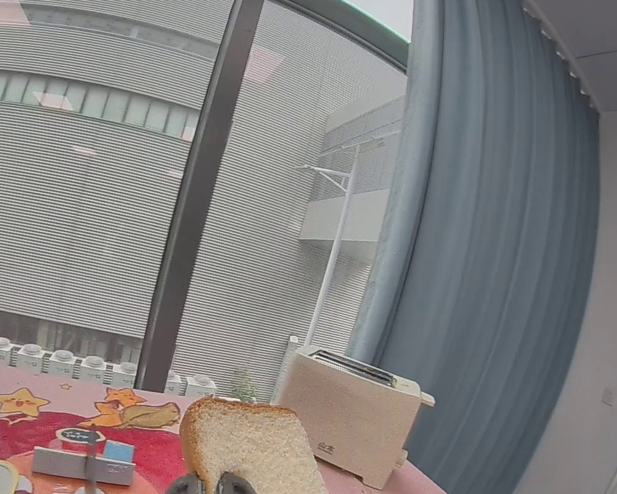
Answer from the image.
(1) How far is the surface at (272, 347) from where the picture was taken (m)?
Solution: Roughly 0.981 m from the viewpoint.
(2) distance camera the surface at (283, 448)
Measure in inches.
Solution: About 3.5 in.
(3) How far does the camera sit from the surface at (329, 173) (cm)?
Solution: Approximately 105.8 cm.
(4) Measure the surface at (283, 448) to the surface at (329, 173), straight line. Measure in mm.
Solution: Looks like 1016 mm.
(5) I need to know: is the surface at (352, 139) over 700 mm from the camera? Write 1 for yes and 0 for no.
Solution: 1
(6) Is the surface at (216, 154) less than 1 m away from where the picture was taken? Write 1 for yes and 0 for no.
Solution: 1
